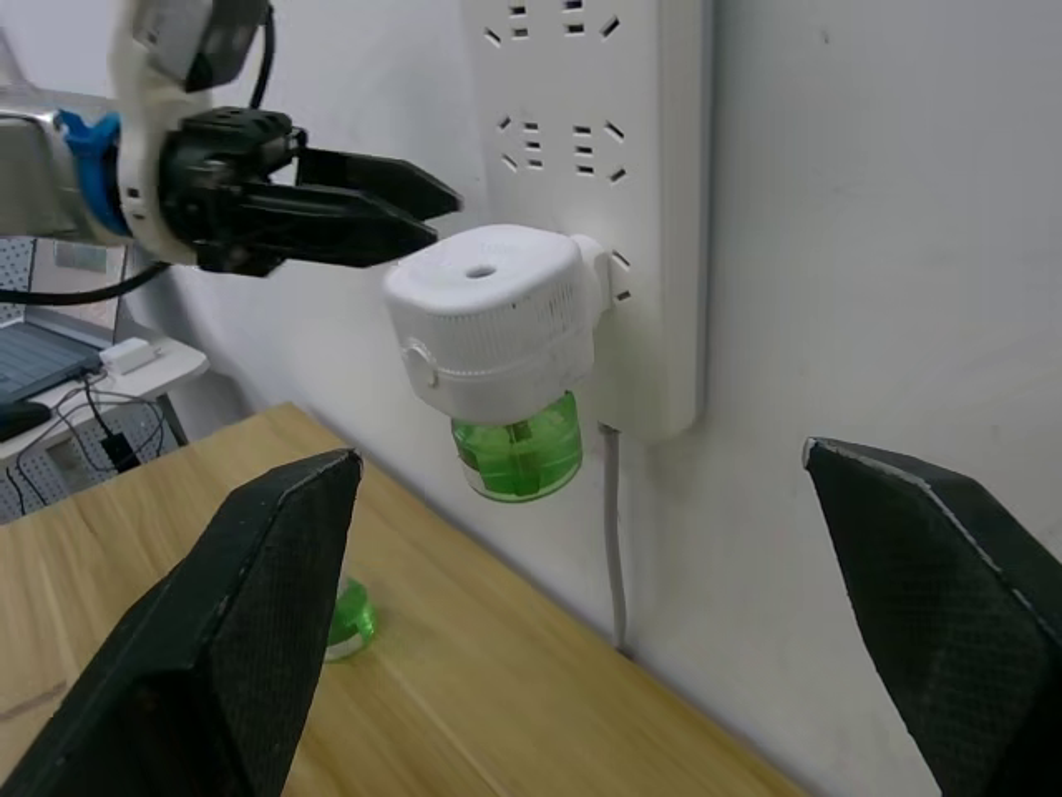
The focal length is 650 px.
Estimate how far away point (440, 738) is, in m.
0.356
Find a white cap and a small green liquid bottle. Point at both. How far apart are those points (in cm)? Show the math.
White cap: at (495, 308), depth ~ 17.0 cm
Small green liquid bottle: at (352, 631), depth ~ 40.5 cm
Difference across the image ~ 20.0 cm
Depth difference = 40.5 - 17.0 = 23.5 cm
Total distance = sqrt(difference across the image**2 + depth difference**2) = sqrt(20.0**2 + 23.5**2) = 30.9 cm
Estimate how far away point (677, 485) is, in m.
0.311
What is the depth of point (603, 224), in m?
0.215
